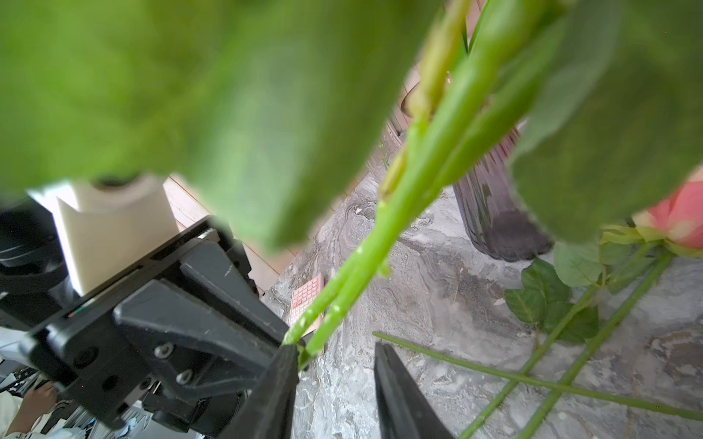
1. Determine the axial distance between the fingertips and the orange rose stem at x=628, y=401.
45 millimetres.
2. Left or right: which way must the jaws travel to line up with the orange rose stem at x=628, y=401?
Right.
